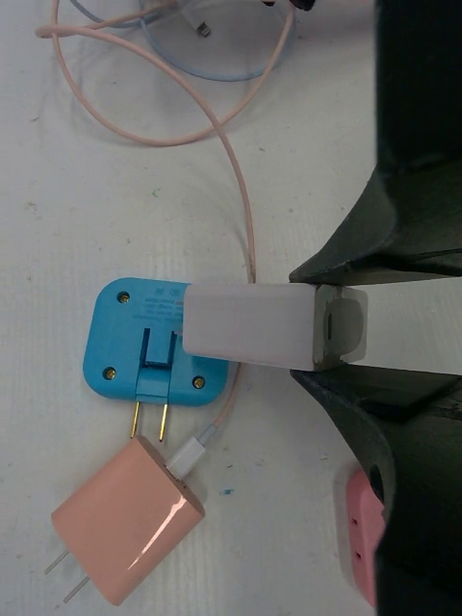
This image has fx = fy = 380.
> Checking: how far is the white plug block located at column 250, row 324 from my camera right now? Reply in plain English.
It's roughly 4.9 inches from the lens.
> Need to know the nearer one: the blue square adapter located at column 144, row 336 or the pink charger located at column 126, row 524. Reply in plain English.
The closer one is the pink charger.
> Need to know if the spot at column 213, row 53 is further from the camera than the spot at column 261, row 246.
Yes.
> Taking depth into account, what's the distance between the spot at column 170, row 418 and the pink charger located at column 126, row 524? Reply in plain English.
approx 1.9 inches
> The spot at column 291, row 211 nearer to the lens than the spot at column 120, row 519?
No.
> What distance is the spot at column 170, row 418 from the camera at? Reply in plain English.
It's 6.9 inches away.
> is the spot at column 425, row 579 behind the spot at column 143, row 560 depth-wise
No.
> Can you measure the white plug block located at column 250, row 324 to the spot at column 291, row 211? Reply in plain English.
Estimated: 4.3 inches.
